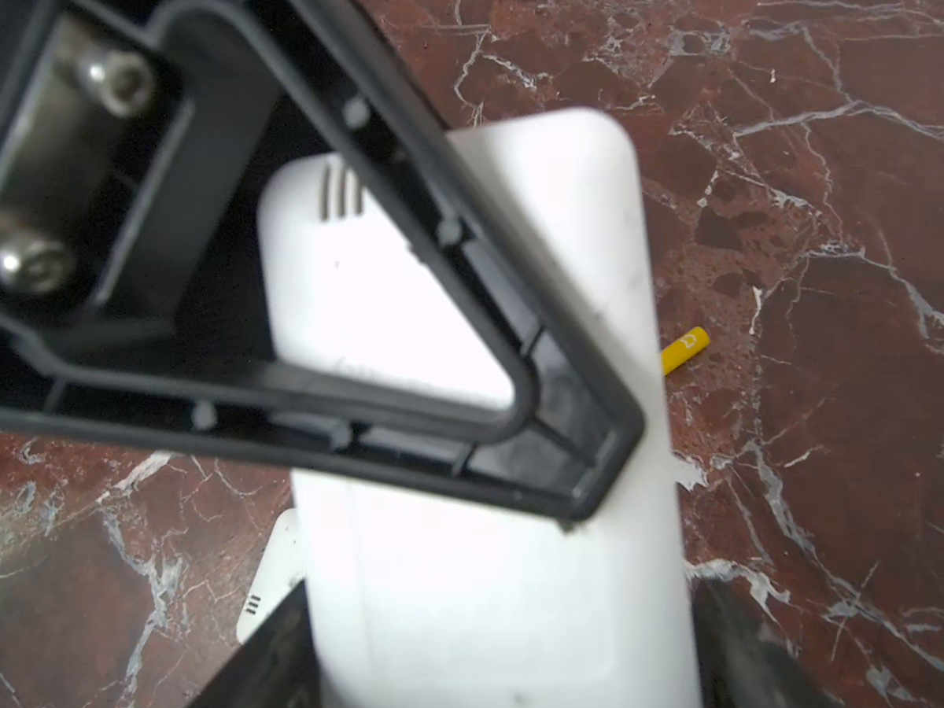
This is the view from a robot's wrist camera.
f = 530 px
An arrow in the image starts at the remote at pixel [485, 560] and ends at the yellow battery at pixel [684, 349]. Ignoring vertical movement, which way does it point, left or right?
right
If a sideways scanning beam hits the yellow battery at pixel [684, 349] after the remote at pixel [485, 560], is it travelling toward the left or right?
right
